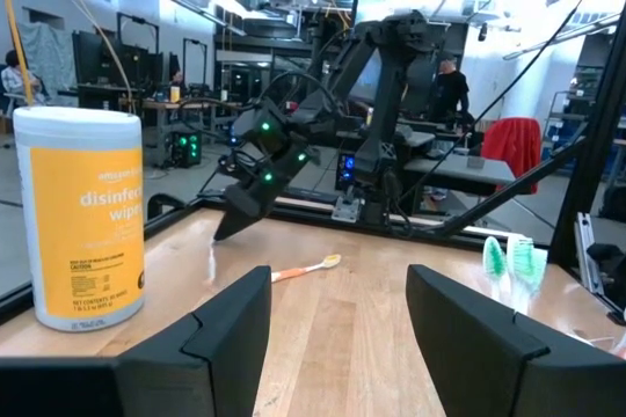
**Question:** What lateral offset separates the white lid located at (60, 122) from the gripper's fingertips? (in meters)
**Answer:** 0.215 to the left

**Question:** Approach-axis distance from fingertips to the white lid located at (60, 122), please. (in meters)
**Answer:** 0.224

